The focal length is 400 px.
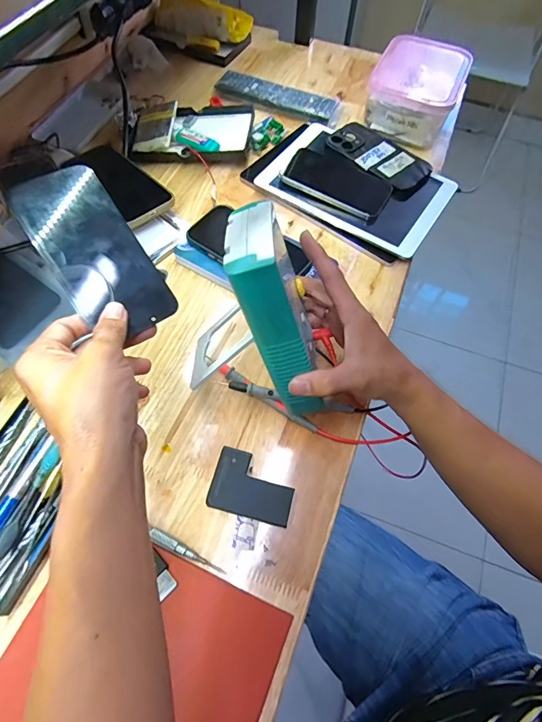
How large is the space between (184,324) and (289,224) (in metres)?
0.207

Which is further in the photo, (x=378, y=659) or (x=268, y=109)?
(x=268, y=109)

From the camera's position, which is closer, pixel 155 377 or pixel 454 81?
pixel 155 377

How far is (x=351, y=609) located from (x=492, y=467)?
27.3cm

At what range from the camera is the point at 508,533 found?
0.381 meters

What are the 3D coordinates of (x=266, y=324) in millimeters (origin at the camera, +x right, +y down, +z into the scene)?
(-3, -27, 297)

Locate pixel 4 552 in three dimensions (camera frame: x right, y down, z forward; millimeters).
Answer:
(-221, 159, 333)

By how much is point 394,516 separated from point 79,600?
40.49 inches

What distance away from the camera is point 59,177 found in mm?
318

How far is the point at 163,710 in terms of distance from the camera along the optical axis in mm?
216

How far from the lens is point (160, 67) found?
0.711 meters

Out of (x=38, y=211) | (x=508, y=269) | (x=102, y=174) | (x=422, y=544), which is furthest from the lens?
(x=508, y=269)

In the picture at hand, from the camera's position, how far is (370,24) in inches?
73.55

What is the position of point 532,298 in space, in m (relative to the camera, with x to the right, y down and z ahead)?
(1.104, -0.263, 1.694)

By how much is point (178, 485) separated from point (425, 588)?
34.2cm

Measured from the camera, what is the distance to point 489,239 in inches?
65.76

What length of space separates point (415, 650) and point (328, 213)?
1.779 ft

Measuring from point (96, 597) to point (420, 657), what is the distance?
423mm

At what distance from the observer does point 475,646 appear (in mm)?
456

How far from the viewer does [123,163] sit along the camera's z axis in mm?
548

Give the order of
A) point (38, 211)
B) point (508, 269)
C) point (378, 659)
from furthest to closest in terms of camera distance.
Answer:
point (508, 269) → point (378, 659) → point (38, 211)

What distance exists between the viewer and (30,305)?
43.8cm

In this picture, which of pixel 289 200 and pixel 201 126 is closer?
pixel 289 200
